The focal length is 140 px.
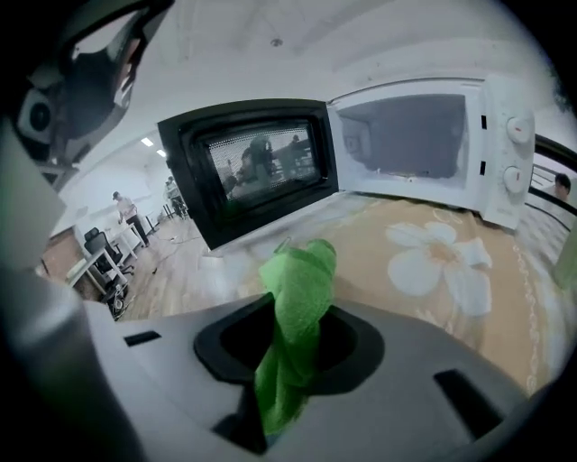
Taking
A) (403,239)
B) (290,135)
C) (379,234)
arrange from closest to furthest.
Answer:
(403,239)
(379,234)
(290,135)

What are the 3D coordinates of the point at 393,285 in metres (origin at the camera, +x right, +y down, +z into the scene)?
(0.104, 0.059, 0.110)

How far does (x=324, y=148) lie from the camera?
0.964 feet

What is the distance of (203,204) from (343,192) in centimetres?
33.7

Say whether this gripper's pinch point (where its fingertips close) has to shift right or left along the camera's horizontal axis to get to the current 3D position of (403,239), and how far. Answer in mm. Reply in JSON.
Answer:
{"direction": "right", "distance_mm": 169}

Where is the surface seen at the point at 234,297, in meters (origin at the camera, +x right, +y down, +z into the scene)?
(-0.065, 0.083, 0.143)

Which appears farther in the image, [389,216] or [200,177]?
[389,216]

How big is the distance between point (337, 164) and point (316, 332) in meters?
0.356

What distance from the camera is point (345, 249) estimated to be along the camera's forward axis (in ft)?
0.574

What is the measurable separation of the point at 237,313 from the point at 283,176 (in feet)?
0.864

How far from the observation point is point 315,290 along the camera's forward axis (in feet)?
0.274

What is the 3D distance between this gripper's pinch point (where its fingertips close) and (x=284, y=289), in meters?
0.026

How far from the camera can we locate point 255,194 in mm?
257

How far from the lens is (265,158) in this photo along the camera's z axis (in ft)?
0.815

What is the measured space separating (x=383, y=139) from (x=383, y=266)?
472 mm

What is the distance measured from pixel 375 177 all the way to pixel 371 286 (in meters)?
0.377

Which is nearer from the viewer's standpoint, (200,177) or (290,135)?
(200,177)

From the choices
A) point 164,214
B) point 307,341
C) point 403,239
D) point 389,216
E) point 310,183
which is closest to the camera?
point 307,341

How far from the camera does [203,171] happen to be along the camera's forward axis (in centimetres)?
19.3

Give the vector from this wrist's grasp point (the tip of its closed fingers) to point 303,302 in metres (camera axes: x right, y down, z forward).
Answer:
(0.016, -0.005, -0.028)

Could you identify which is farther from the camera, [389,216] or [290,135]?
[290,135]

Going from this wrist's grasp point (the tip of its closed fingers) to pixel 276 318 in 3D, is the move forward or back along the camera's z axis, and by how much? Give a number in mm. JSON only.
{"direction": "back", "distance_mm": 28}

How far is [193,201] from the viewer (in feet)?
0.630

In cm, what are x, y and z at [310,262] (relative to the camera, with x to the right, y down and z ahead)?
(1.5, 2.5, 9.2)

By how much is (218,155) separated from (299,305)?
0.247m

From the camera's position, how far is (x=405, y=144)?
12.36 inches

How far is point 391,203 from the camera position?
10.27 inches
